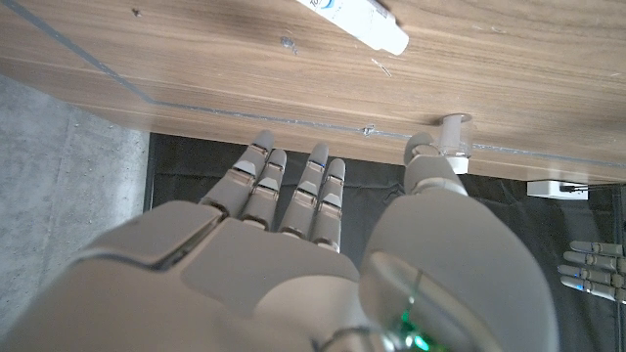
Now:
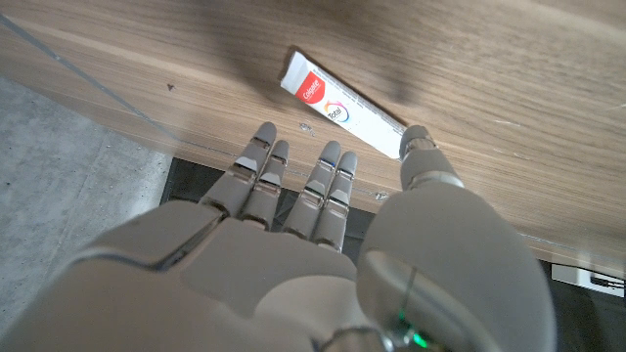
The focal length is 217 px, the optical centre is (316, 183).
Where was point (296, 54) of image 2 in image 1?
out of view
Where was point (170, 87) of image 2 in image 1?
[135, 13]
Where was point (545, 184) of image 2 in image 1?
[520, 66]
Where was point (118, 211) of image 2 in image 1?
[104, 195]
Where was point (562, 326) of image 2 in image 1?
[537, 234]
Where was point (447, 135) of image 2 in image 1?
[428, 16]
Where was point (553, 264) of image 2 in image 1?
[528, 182]
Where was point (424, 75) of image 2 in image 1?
out of view
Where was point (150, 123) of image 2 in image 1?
[118, 84]
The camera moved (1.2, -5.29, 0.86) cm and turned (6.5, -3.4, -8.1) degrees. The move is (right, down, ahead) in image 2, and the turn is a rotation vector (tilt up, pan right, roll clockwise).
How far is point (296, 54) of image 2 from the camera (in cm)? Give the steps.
Same point in image 1: out of view, so can't triangulate
Depth ~ 12.6 cm
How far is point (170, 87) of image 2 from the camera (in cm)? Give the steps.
Same point in image 1: (135, 13)
Lens distortion: small, but non-square pixels can throw off triangulation
Depth ~ 21.4 cm
